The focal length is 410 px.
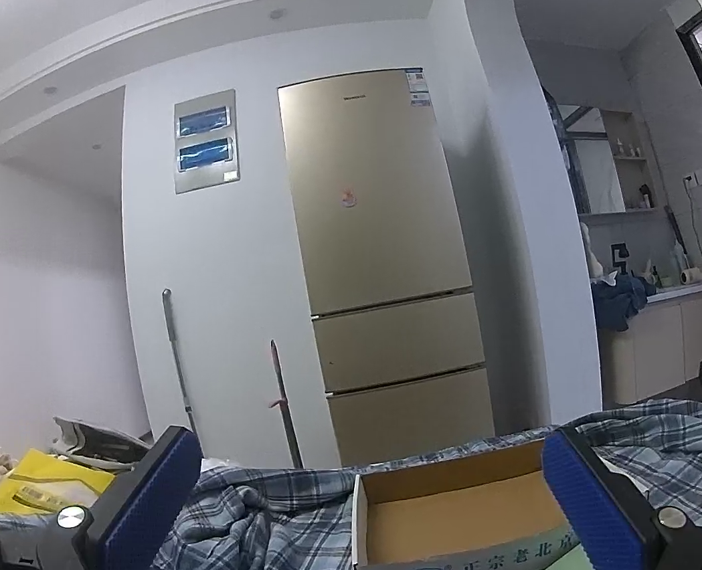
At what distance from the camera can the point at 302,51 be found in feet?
6.181

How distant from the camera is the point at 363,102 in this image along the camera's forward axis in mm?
1320

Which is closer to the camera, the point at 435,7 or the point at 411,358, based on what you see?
the point at 411,358

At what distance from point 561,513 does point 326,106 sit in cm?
133.9

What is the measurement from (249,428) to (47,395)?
1.889 meters

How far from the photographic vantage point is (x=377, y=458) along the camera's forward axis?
1.236 metres

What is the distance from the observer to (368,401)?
1250 millimetres

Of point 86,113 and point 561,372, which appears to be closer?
point 561,372

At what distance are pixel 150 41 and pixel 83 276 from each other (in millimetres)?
2195

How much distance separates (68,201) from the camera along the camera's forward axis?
291.6 cm

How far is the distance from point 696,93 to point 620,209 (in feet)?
2.708

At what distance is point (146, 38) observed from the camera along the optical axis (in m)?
1.641

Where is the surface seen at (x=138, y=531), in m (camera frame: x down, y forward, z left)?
(0.053, 0.069, 0.048)

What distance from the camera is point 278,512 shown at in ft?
1.365

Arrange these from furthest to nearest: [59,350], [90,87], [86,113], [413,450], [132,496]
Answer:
[59,350], [86,113], [90,87], [413,450], [132,496]

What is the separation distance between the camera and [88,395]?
2775 millimetres

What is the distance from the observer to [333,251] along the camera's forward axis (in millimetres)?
1286

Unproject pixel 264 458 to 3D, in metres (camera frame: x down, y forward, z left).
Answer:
(0.775, 1.711, 0.400)

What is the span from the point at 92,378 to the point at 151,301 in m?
1.774

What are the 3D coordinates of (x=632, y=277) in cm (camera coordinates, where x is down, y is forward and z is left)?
(-4.7, 134.5, -109.9)

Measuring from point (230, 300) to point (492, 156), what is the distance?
1267 mm

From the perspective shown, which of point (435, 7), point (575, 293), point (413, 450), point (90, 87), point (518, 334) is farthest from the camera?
point (90, 87)
